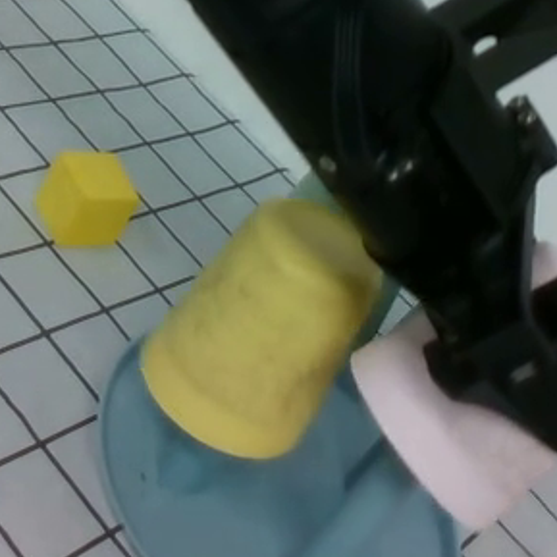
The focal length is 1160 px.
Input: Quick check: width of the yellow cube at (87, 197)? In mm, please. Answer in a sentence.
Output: The estimated width of the yellow cube at (87, 197) is 48 millimeters.
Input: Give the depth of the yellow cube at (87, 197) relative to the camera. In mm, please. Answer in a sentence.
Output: The yellow cube at (87, 197) is at a depth of 517 millimeters.
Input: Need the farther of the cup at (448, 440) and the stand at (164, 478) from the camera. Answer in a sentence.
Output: Of the two, the cup at (448, 440) and the stand at (164, 478), the farther is the stand.
